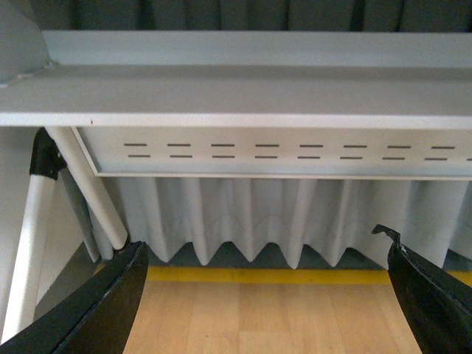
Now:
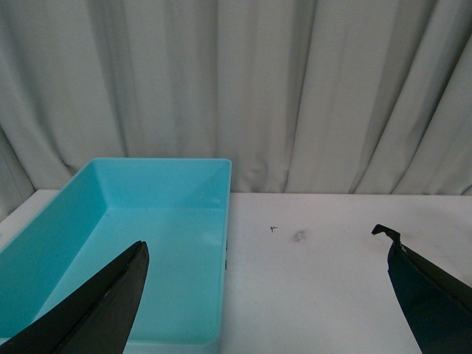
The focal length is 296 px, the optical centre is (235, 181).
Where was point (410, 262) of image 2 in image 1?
on the gripper
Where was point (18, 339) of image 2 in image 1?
on the gripper
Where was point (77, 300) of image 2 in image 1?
on the gripper
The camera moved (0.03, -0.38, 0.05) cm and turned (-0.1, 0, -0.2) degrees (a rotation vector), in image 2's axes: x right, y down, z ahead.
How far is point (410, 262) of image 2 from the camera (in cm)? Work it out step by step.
In image 1: it moves with the camera, so can't triangulate
Depth by eye ≈ 8.7 cm
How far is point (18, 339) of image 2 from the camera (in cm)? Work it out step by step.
In image 1: it moves with the camera, so can't triangulate
Depth by eye ≈ 6.0 cm
